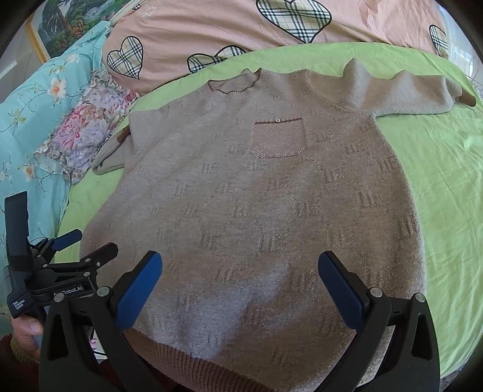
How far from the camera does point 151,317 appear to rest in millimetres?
160

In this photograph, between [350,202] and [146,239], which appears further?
[146,239]

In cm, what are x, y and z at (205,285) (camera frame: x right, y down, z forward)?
(-3.3, 8.6, 16.8)

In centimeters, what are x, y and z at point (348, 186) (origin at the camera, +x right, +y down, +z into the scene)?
(11.0, -1.2, 16.5)

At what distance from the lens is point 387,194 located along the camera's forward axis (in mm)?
135

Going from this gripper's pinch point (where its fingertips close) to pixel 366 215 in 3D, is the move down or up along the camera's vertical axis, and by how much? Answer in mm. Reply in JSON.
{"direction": "up", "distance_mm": 22}

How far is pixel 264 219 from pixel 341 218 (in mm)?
79

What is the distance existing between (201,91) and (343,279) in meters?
0.471

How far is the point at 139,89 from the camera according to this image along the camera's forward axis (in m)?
0.559

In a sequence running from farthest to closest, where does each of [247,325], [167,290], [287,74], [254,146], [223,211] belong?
[287,74] → [254,146] → [223,211] → [167,290] → [247,325]

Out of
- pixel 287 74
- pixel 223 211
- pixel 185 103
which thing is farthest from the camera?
pixel 185 103

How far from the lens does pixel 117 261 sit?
218mm

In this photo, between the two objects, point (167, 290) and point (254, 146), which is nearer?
point (167, 290)

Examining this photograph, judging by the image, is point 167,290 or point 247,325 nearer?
point 247,325

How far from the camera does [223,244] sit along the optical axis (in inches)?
7.56

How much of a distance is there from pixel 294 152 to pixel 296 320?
19.5 centimetres

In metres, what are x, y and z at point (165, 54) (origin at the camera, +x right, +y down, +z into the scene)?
(-0.241, -0.475, 0.439)

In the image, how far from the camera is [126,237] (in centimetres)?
23.8

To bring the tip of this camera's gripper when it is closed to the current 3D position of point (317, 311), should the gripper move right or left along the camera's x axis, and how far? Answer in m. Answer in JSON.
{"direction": "right", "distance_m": 0.060}

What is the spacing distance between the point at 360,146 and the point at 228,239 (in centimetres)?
19.0

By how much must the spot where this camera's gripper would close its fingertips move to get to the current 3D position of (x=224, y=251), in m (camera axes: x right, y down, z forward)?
(-0.016, 0.019, 0.057)

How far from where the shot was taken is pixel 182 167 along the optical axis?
11.21 inches

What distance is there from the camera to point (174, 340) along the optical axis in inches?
5.53

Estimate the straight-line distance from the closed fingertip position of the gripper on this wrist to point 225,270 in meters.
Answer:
0.057

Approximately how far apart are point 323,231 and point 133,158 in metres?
0.413

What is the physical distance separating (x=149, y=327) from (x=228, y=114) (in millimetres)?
359

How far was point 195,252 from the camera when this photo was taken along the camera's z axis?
195 millimetres
